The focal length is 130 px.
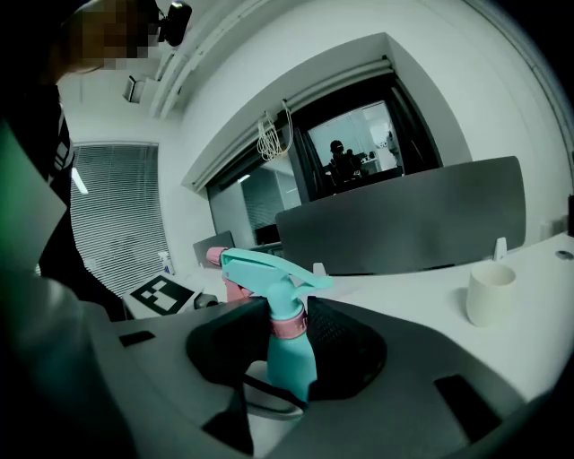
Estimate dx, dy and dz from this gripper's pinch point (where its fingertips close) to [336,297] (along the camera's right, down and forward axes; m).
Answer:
(0.129, 0.116, 0.204)

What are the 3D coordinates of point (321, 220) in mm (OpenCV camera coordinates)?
(99, -27, 394)

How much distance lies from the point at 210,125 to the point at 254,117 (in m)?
0.43

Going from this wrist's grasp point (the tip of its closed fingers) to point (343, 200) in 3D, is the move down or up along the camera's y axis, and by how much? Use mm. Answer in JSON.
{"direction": "up", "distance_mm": 133}

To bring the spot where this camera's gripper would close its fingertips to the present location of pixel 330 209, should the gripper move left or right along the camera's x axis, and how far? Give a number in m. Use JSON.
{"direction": "right", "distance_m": 0.126}

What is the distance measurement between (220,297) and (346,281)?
44.7 centimetres

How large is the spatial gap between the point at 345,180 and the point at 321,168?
202mm

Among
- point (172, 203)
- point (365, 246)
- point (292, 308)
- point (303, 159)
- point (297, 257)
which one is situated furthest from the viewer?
point (172, 203)

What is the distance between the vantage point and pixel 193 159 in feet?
3.55

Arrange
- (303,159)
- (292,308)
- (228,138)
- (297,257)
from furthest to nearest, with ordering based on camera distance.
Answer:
(228,138)
(303,159)
(297,257)
(292,308)

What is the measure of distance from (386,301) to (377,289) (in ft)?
0.18

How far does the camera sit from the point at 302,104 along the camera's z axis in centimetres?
66.6

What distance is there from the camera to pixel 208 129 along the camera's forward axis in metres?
0.89

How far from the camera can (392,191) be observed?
272mm

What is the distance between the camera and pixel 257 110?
72.3 centimetres

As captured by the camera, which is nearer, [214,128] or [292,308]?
[292,308]

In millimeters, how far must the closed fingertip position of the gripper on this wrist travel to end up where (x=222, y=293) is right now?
494

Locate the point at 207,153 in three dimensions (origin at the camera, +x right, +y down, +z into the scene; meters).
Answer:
(-0.724, -0.688, 1.018)

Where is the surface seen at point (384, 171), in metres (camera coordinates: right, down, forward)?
(0.687, -0.420, 0.807)

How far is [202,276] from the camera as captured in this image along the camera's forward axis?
0.81 meters

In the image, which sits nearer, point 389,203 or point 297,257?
point 389,203

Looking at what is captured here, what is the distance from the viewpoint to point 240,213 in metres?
1.53

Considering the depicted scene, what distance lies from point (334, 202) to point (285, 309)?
12.90 inches

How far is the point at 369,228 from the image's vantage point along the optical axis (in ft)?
1.06

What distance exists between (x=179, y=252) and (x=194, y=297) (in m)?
1.61

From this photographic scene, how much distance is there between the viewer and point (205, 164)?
116.5cm

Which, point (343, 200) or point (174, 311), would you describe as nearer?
point (174, 311)
